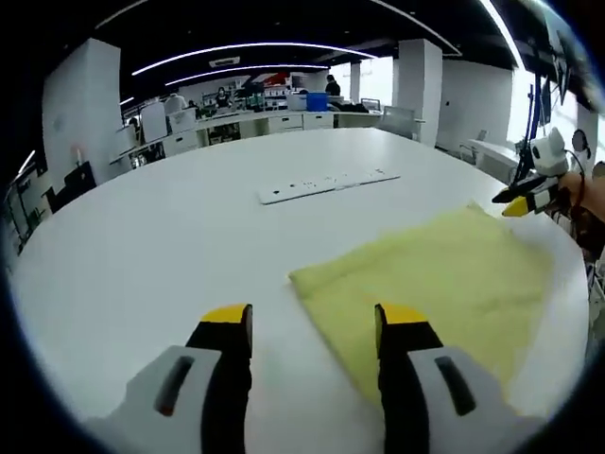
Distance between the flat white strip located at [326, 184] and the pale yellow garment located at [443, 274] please Approximately 24.6 centimetres.
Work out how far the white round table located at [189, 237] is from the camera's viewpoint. Roughly 23.2 centimetres.
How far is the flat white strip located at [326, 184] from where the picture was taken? The flat white strip located at [326, 184] sits about 35.3 centimetres away.
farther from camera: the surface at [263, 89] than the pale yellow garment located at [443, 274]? yes
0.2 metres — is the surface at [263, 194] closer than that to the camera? no
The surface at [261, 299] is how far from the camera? Depth: 16.4 centimetres.
